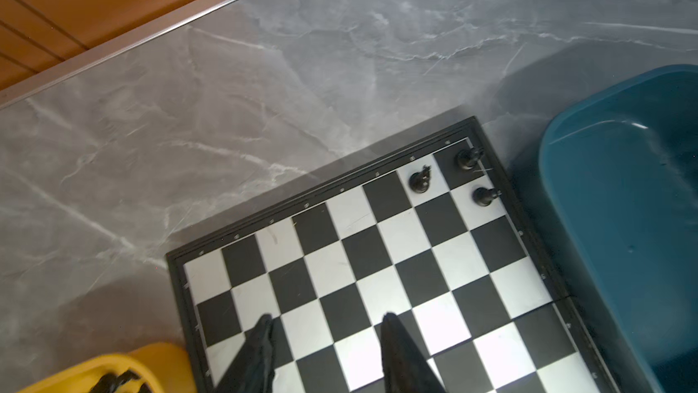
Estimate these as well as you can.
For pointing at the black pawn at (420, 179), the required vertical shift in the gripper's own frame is down.
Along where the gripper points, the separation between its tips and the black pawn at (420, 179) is 14.6cm.
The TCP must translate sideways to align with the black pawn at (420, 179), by 7.9cm to the right.
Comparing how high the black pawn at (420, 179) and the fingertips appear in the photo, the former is higher.
